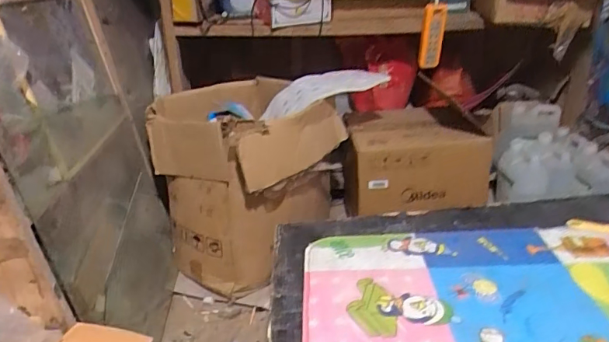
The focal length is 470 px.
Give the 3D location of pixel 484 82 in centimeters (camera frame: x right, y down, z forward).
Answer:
(64.6, -32.0, 168.6)

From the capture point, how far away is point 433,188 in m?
1.221

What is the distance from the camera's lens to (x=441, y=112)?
144.9cm

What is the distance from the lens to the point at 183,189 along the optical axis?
116.0 centimetres

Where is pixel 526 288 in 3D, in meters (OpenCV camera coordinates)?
(0.347, 0.184, 0.734)

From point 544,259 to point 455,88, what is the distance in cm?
102.0

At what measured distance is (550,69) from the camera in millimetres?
1512

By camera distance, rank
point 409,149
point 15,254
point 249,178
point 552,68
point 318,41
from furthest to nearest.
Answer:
point 552,68, point 318,41, point 409,149, point 249,178, point 15,254

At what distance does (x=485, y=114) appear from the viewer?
1608mm

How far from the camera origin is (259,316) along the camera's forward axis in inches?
44.06

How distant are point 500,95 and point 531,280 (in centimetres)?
95.8

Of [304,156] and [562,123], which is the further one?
[562,123]

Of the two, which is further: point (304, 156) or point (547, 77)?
point (547, 77)

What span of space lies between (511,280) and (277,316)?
376 millimetres

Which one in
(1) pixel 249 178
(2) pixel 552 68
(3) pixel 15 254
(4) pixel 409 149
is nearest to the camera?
(3) pixel 15 254

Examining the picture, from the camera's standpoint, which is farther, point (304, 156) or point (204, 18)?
point (204, 18)

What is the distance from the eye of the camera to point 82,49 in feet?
3.478

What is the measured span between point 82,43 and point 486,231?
3.100 feet

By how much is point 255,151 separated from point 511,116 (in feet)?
2.789

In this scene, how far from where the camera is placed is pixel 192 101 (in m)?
1.179

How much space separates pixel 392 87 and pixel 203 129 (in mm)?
751

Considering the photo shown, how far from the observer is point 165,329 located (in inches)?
43.50

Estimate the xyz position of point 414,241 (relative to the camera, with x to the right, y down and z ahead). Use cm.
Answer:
(20.5, 13.1, 87.3)
